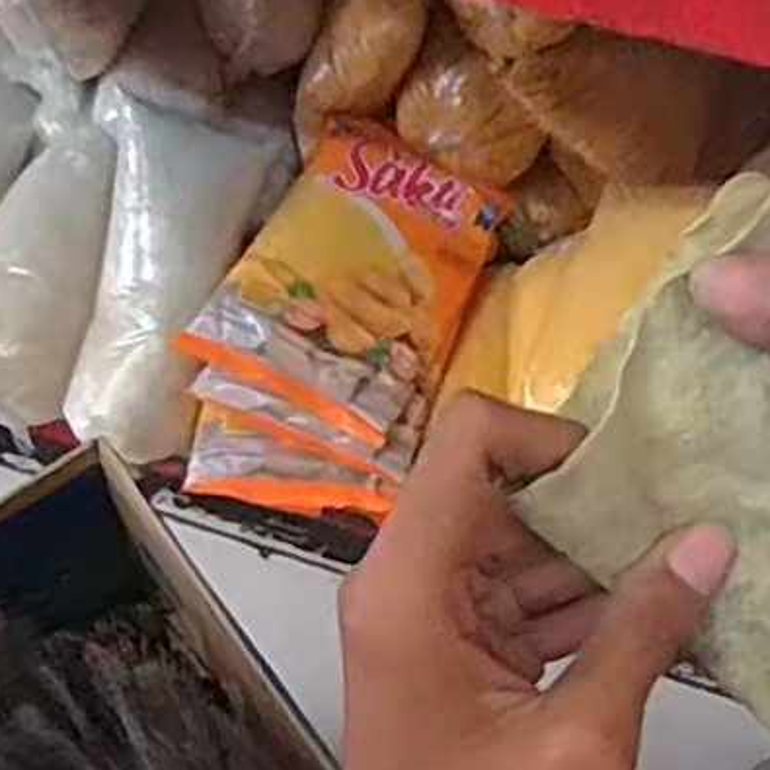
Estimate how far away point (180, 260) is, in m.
0.622
